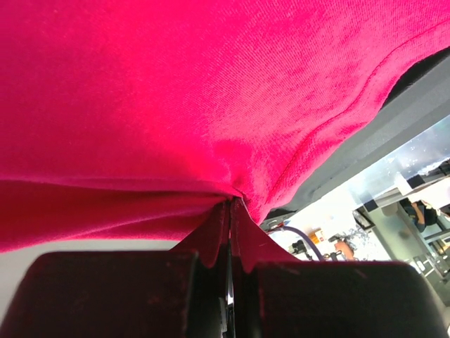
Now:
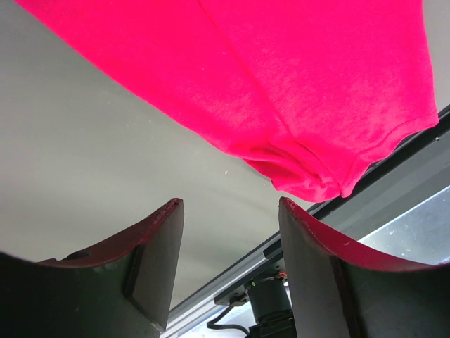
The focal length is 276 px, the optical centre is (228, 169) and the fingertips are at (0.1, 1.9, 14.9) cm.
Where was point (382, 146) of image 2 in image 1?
[359, 108]
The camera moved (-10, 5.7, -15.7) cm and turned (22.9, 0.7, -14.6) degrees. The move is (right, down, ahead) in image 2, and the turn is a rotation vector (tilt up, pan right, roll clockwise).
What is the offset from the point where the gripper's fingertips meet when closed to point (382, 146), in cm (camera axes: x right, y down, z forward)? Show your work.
Match in image 1: (359, 108)
Lens distortion: small
Without the rotation = (359, 108) rotated by (-22.9, -0.7, 14.6) degrees = (354, 254)
Shift in y = 254 - 146 = 108 px
Pixels from centre = 254 - 169 = 85 px
Depth = (focal length * move down - pixels from centre * move ahead) / shift = (276 * 5.7 - 85 * (-15.7)) / 108 = (1573.2 - (-1334.5)) / 108 = 2907.7 / 108 = 26.9 cm
Right of the camera ~ 15.2 cm
Down from the camera ~ -2.2 cm
From the fingertips = (right, down, depth) - fingertips = (15.2, -2.2, 26.9) - (0.1, 1.9, 14.9) = (15.1, -4.1, 12.0) cm
Between the fingers? no
